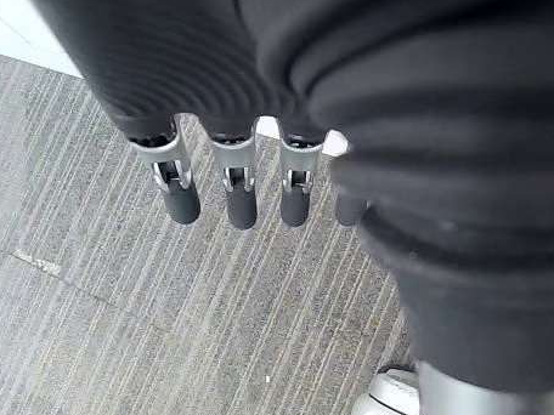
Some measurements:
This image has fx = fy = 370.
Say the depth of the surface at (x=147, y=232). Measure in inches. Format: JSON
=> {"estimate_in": 24.9}
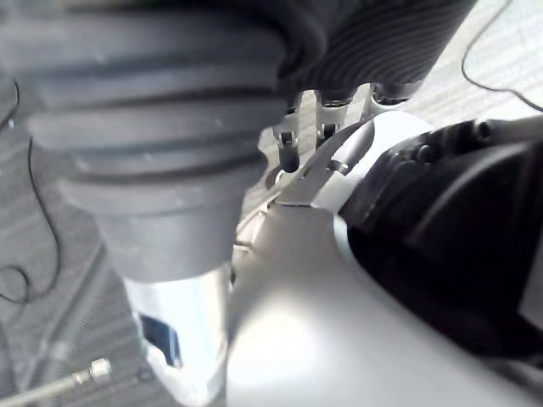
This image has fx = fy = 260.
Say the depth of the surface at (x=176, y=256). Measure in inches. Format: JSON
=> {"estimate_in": 2.4}
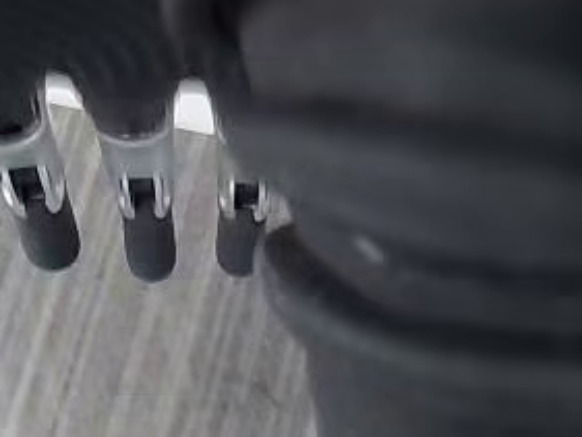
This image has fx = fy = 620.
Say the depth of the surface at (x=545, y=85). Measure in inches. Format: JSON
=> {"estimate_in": 2.5}
